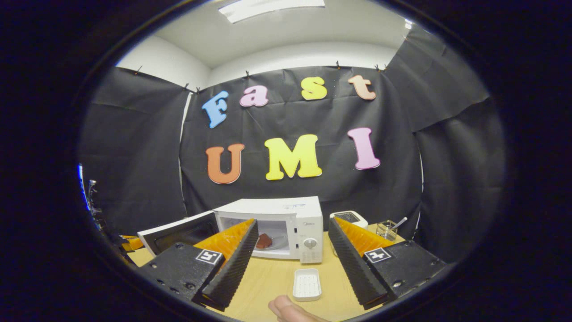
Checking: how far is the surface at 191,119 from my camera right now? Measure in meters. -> 1.012 m
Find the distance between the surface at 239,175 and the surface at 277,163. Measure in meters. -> 0.279 m
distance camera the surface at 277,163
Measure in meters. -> 0.937 m
